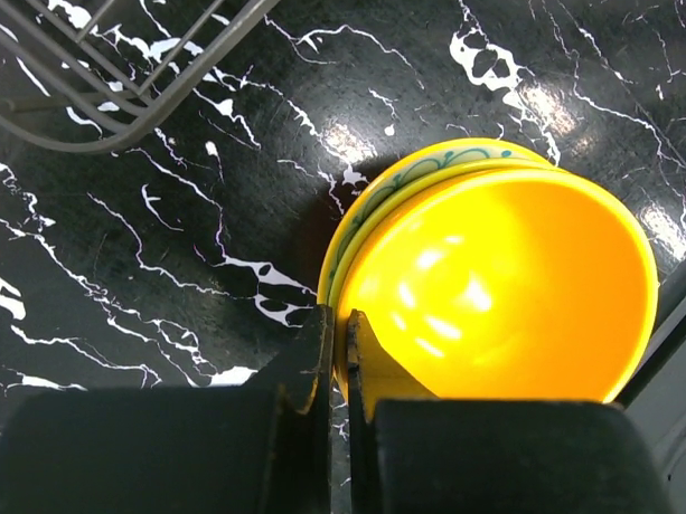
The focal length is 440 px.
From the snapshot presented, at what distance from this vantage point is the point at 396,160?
0.753 feet

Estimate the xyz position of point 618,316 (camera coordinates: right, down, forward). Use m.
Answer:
(0.099, 0.022, 0.154)

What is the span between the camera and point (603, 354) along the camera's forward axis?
157 millimetres

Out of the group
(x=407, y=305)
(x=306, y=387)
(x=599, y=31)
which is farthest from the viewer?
(x=599, y=31)

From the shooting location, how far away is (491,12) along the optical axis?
22.4cm

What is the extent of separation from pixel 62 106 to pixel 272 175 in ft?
0.325

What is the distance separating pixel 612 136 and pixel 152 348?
280mm

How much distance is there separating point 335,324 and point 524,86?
18.1cm

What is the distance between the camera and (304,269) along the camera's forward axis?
0.757 ft

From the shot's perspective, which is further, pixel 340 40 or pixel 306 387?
pixel 340 40

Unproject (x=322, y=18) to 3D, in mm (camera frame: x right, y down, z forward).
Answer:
(-10, -116, 212)

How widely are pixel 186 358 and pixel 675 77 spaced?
1.039ft

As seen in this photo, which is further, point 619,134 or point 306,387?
point 619,134

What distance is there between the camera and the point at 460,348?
0.630ft

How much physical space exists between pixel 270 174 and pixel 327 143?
3.3cm

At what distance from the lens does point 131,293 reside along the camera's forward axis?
218mm

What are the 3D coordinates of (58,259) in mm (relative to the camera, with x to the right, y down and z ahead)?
(-137, 1, 210)

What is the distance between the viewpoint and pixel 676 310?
0.916 ft

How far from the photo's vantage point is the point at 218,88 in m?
0.209

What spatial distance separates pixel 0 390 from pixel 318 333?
198mm

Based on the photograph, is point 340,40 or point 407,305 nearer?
point 407,305

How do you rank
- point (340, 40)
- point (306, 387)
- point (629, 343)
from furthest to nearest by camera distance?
point (340, 40), point (629, 343), point (306, 387)

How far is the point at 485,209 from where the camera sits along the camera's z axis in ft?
0.578
